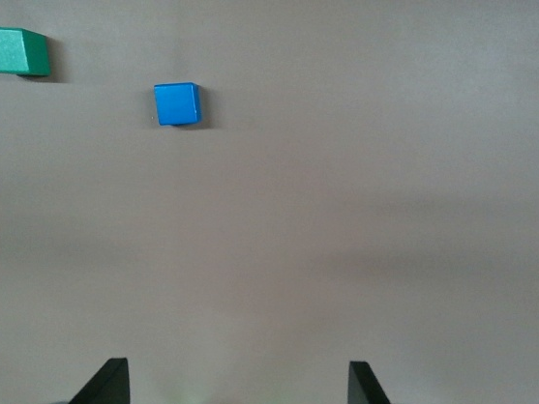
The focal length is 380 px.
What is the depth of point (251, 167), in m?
0.552
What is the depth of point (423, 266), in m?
0.613
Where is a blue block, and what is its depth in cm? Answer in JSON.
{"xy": [178, 101], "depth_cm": 47.7}
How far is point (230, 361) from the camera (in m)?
0.669
